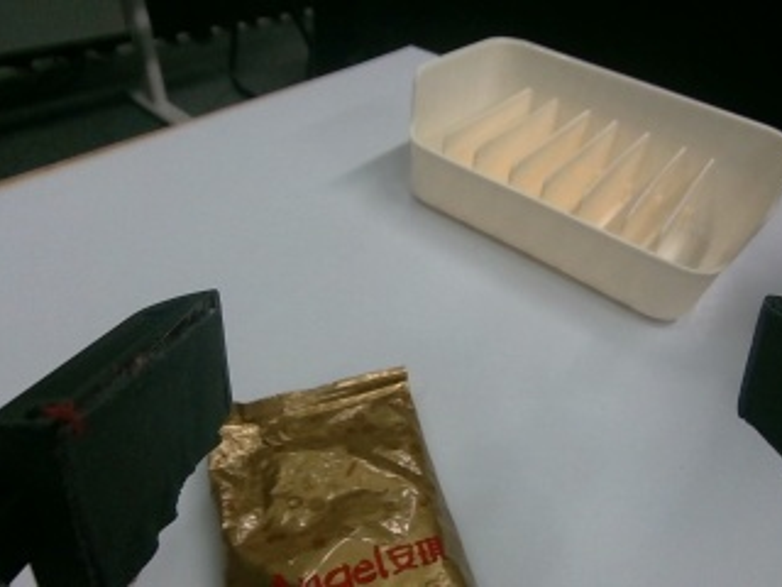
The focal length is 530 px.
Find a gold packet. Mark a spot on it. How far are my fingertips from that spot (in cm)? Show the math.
Where the fingertips would meet: pixel (480, 329), depth ≈ 11.4 cm
Gold packet: pixel (336, 519), depth ≈ 19.8 cm
Forward = object depth − fingertip depth = 19.8 − 11.4 = 8.4 cm
Right of the fingertips ≈ -4.7 cm
Down from the fingertips ≈ 7.7 cm
Straight-line distance = √(forward² + right² + down²) = √(8.4² + (-4.7)² + 7.7²) = 12.3 cm
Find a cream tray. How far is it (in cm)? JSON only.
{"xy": [624, 179], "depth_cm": 36.5}
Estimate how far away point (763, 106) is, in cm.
75.4
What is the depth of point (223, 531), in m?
0.195
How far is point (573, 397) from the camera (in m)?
0.285
